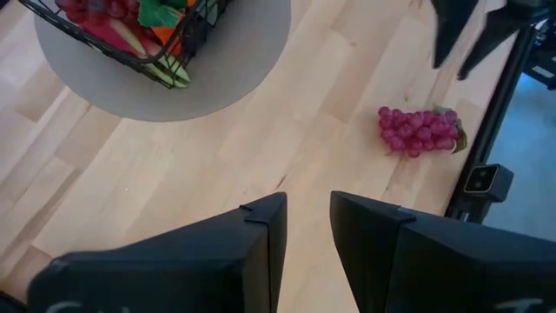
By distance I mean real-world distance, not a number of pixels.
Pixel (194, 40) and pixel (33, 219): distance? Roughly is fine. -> About 13 inches
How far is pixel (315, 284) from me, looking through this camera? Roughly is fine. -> About 15 inches
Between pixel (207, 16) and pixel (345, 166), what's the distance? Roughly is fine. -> About 11 inches
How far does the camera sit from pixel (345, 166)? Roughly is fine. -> About 16 inches
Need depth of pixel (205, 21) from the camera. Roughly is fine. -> About 15 inches
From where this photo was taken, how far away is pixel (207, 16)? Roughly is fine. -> About 15 inches
